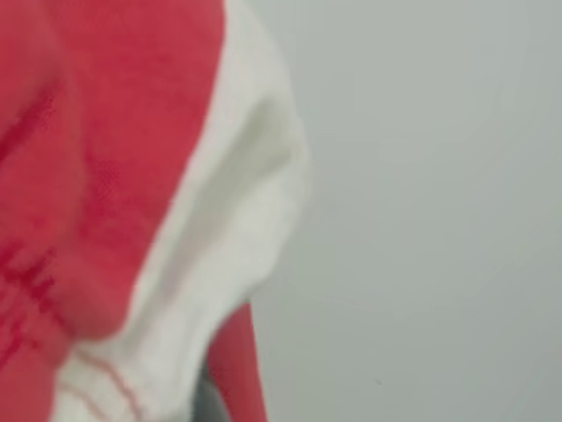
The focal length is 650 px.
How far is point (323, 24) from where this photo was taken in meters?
0.644

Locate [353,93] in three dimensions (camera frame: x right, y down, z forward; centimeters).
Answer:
(6.6, -11.3, 65.2)

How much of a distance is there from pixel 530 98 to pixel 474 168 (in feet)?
0.244

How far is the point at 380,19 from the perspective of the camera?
62.1cm

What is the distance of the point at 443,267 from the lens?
66.5 centimetres

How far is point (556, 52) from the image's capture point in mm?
569

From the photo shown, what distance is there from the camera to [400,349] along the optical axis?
0.716 m

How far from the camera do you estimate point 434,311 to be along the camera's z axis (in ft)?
2.245

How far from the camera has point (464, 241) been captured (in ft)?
2.128

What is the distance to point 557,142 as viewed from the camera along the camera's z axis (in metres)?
0.589

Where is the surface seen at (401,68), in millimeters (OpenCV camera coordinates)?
(104, -130, 626)

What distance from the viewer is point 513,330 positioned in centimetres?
65.5

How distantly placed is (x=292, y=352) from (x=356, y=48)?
0.349m

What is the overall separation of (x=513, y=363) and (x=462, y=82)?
268mm

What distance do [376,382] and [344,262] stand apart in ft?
0.461

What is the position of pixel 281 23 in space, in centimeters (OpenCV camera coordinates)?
(-0.3, -18.7, 65.9)

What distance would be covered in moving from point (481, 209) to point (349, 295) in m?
0.165
